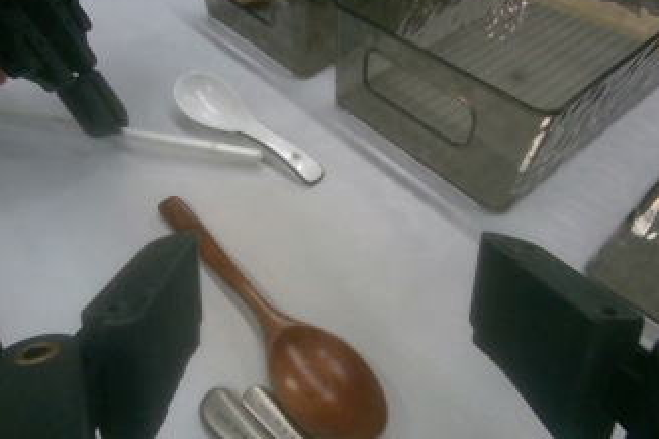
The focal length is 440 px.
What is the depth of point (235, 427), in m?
0.19
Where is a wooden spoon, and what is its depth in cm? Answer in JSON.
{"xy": [324, 385], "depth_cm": 18.3}
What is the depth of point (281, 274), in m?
0.25
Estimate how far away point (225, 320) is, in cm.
23.1
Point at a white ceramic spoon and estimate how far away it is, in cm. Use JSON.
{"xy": [207, 96], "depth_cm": 32.0}
